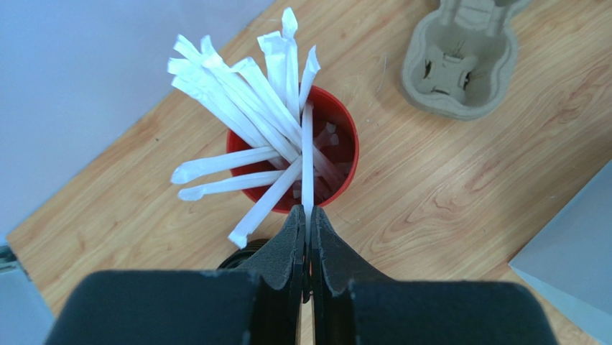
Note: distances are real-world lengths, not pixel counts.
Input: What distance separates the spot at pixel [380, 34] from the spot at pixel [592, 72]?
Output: 246 millimeters
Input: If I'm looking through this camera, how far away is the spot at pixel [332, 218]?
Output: 388 millimeters
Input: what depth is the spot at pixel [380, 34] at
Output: 387 millimeters
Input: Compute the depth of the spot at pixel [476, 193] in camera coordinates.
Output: 366 millimeters
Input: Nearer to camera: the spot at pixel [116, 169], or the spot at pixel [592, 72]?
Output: The spot at pixel [592, 72]
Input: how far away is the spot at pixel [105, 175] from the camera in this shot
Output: 432 millimeters
